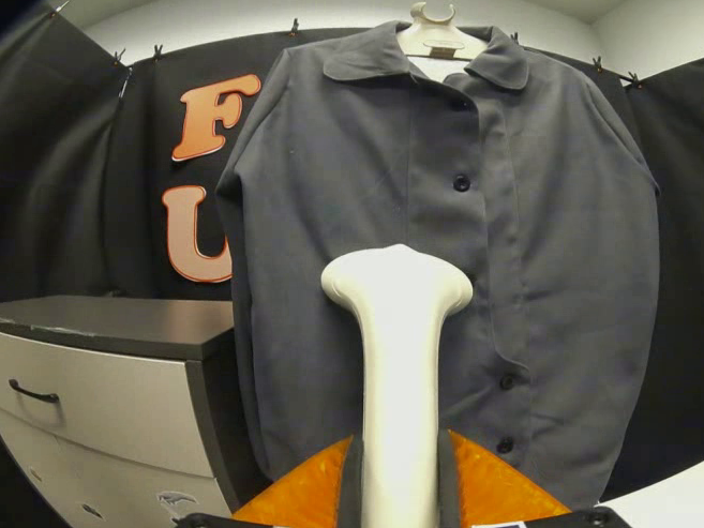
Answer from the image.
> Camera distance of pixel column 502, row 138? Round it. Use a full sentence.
Pixel column 502, row 138 lies at roughly 12 inches from the camera.
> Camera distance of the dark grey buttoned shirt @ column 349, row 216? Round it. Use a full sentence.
The dark grey buttoned shirt @ column 349, row 216 lies at roughly 11 inches from the camera.
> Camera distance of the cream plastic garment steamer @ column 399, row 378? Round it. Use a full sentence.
The cream plastic garment steamer @ column 399, row 378 lies at roughly 5 inches from the camera.
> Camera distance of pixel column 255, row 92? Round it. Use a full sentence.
Pixel column 255, row 92 lies at roughly 38 inches from the camera.
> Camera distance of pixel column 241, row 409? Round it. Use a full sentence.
Pixel column 241, row 409 lies at roughly 12 inches from the camera.
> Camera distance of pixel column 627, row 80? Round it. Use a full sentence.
Pixel column 627, row 80 lies at roughly 41 inches from the camera.
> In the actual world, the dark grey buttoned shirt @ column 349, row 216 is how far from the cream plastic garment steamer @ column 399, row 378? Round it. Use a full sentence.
The straight-line distance between the dark grey buttoned shirt @ column 349, row 216 and the cream plastic garment steamer @ column 399, row 378 is 7 inches.
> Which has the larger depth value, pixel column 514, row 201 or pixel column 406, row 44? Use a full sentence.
As for pixel column 514, row 201 and pixel column 406, row 44, the farther away is pixel column 406, row 44.
